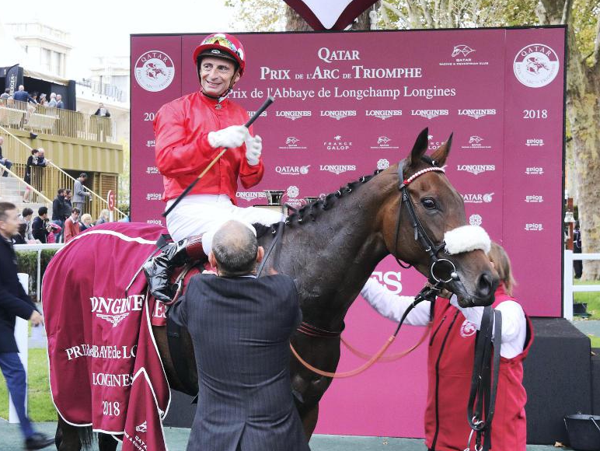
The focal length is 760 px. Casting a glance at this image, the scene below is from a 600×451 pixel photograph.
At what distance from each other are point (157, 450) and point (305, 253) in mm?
1253

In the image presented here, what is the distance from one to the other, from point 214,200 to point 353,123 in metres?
2.32

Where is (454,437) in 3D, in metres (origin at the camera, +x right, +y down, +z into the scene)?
(0.71, 0.97, 3.50)

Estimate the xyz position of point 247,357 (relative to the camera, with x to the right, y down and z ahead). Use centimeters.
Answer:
(-18, 45, 259)

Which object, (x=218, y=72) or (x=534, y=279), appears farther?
(x=534, y=279)

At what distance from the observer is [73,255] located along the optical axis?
13.7 feet

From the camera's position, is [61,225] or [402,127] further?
[61,225]

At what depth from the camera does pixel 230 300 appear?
2610 millimetres

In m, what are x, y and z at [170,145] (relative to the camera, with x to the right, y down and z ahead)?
(-0.61, -0.38, 3.60)

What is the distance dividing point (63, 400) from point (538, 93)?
155 inches

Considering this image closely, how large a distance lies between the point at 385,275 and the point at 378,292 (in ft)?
6.21

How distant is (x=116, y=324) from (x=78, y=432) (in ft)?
2.66

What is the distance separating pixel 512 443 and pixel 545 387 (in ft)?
8.20

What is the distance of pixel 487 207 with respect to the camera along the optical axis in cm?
575

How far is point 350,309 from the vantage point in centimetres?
590

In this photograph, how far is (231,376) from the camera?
260cm

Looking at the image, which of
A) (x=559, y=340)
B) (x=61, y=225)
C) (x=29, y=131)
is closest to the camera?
(x=559, y=340)

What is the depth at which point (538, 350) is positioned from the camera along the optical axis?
5.67 meters

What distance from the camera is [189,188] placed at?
3484mm

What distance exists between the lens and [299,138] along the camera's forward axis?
5.91 meters

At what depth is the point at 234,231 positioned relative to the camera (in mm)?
2679

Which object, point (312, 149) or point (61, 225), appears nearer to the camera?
point (312, 149)

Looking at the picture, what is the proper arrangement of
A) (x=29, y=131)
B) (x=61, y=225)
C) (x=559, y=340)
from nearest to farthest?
(x=559, y=340), (x=61, y=225), (x=29, y=131)
